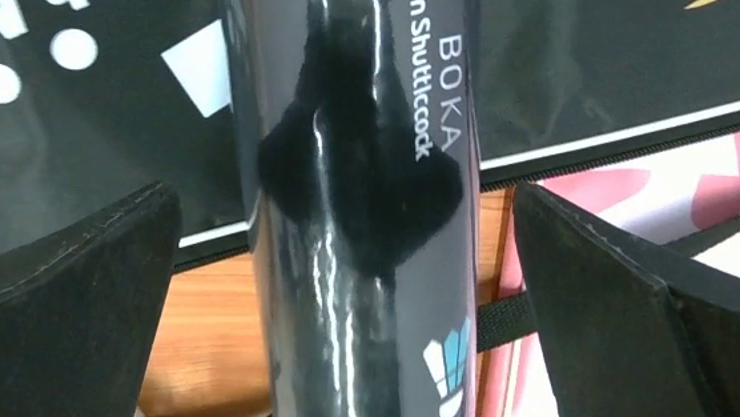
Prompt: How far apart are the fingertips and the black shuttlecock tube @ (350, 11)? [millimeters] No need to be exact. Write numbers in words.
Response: fifty millimetres

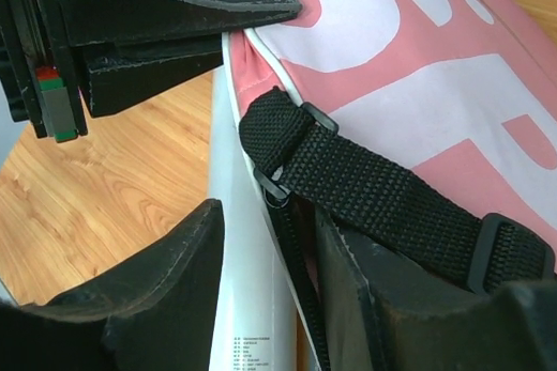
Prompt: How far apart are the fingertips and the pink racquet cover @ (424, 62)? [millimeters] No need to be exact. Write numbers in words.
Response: seventy-seven millimetres

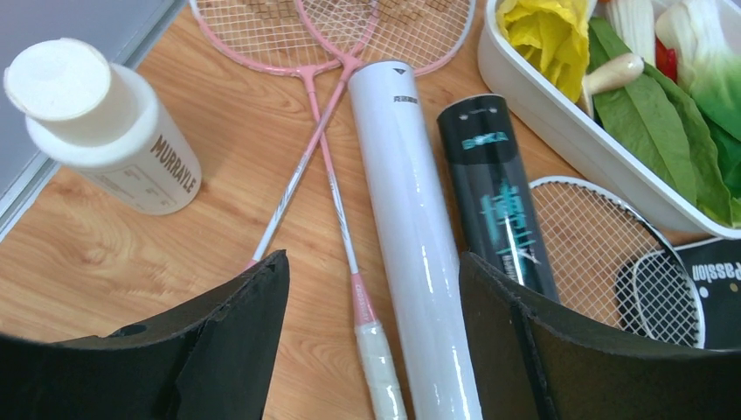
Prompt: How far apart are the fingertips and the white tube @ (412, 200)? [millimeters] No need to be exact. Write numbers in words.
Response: one hundred seventy-two millimetres

